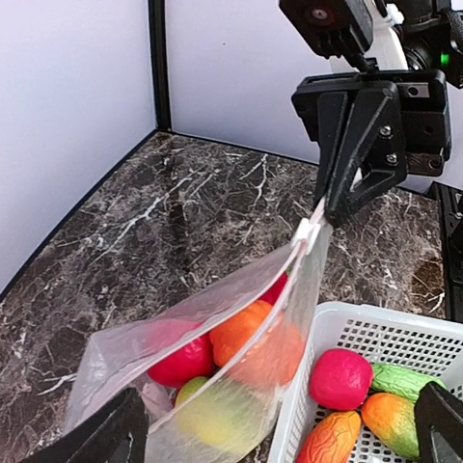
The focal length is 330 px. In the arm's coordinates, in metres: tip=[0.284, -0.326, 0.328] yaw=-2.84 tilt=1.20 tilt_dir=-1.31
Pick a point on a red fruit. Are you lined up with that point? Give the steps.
Red fruit: at (341, 378)
Spot straight below the gripper: below the image
Error right in the image: about 0.093 m
Error up in the image: about 0.094 m
Image right, in the arm's axes = (cos(yaw), sin(yaw)) = (cos(-2.84), sin(-2.84)) = (-0.955, -0.297)
Image up, in the arm's axes = (-sin(yaw), cos(yaw)) = (0.297, -0.955)
Move = error right * image right + error up * image up = 0.093 * (-0.955, -0.297) + 0.094 * (0.297, -0.955) = (-0.061, -0.117) m
Target = tip + move = (0.284, -0.326) + (-0.061, -0.117) = (0.223, -0.443) m
Distance to move = sqrt((-0.061)^2 + (-0.117)^2) = 0.132 m
Lined up (within 0.02 m)? 0.132 >= 0.02, so no
